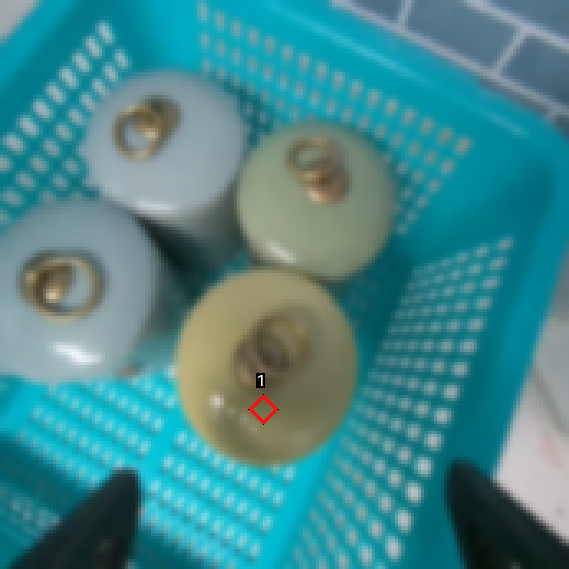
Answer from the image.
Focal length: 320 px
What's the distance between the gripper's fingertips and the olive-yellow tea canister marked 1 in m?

It measures 0.035 m.

